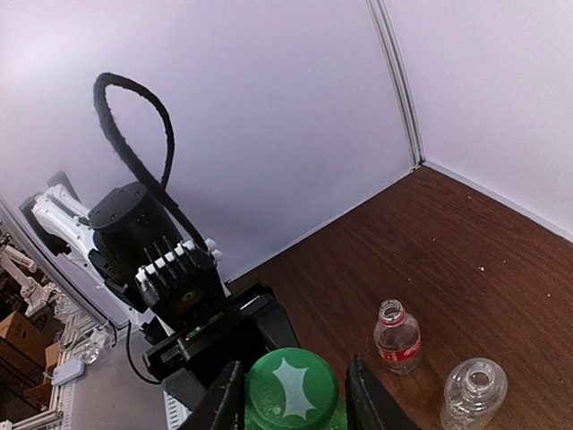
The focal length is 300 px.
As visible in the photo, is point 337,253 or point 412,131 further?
point 412,131

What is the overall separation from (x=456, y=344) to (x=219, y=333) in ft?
1.298

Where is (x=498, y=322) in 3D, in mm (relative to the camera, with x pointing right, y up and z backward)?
(329, -174, -382)

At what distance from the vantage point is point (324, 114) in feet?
2.274

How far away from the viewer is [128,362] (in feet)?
2.016

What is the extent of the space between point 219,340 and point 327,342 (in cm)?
37.4

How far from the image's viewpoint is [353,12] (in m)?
0.608

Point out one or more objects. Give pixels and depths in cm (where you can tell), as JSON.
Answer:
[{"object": "red label", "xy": [399, 353], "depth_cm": 34.3}, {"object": "wider clear unlabelled bottle", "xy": [473, 394]}]

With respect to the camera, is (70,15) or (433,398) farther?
(70,15)

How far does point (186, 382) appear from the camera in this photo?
14.9 centimetres

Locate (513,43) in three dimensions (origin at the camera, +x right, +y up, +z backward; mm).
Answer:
(383, 292, -367)

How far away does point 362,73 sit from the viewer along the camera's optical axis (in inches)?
26.91

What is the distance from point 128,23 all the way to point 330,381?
65.5cm

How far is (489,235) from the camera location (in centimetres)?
51.8

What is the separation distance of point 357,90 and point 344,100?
4.6 centimetres

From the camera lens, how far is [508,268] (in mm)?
444

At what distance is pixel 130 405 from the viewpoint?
0.506m
